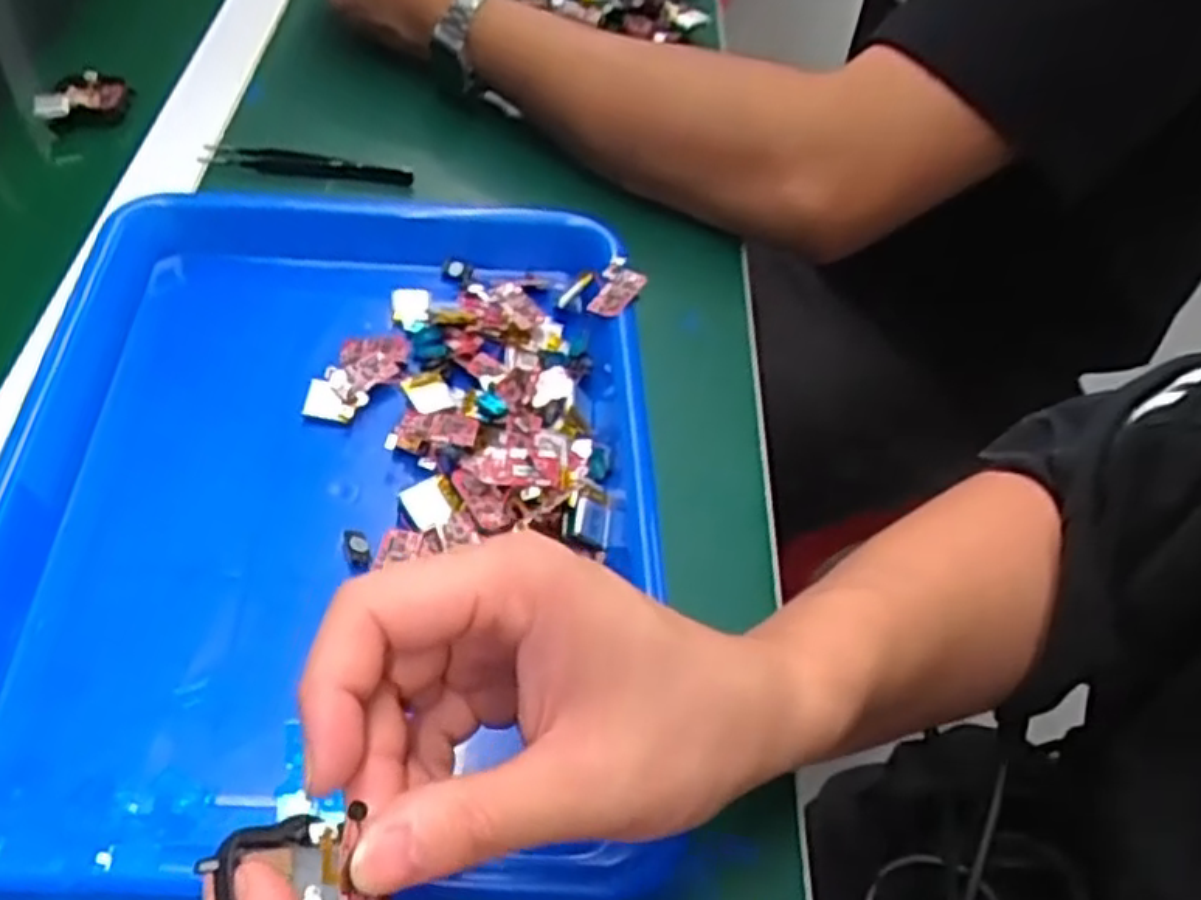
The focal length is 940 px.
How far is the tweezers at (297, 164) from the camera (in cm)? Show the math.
Edge pixels: (208, 155), (413, 175)
Actual span across the line of sight ≈ 11.6 cm
Span in the image = √((413 - 208)² + (175 - 155)²) = 206 px
Distance = focal length · actual span / span in the image = 940 · 11.6 / 206 = 52.9 cm
